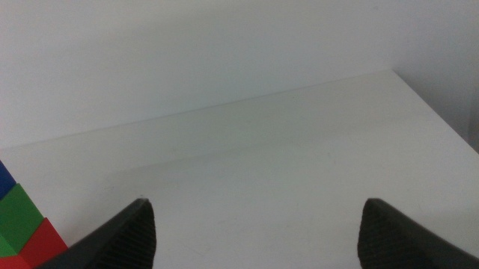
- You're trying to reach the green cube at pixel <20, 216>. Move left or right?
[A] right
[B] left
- B
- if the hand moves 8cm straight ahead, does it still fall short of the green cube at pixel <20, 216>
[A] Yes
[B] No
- A
